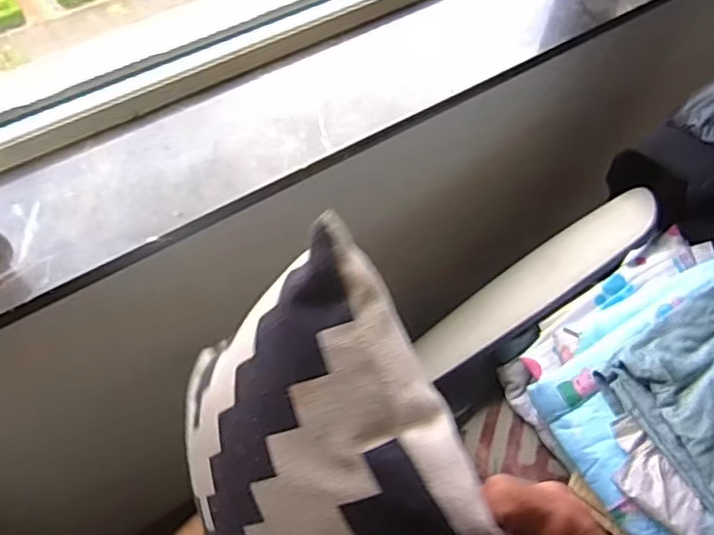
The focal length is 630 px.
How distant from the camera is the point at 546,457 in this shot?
0.88 metres

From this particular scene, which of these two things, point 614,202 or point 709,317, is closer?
point 709,317

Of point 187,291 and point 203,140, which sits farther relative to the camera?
point 187,291

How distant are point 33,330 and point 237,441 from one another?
1.869 feet

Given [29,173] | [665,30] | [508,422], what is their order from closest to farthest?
1. [29,173]
2. [508,422]
3. [665,30]

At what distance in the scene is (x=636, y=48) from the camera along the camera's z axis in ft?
3.45

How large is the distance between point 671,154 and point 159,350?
0.78 m

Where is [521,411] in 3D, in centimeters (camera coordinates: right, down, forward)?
(24.4, 21.4, 90.0)

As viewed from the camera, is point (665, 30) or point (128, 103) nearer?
point (128, 103)

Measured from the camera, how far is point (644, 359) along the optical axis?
76.2 centimetres

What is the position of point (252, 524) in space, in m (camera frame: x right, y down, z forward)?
(-0.058, 0.142, 0.336)

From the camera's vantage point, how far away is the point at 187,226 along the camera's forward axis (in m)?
0.70

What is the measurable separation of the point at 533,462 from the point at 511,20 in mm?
626

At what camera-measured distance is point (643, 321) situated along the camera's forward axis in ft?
2.70

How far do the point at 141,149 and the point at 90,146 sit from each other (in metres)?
0.06

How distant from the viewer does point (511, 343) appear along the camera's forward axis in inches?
36.06

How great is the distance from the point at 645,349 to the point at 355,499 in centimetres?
60.9

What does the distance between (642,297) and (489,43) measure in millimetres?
410

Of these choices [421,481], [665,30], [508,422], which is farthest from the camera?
[665,30]

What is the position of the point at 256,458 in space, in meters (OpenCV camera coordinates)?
(-0.053, 0.102, 0.327)

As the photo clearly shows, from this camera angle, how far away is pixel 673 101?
1.08 meters

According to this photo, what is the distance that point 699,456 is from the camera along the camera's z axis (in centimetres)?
72.0

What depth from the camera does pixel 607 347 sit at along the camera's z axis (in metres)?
0.81
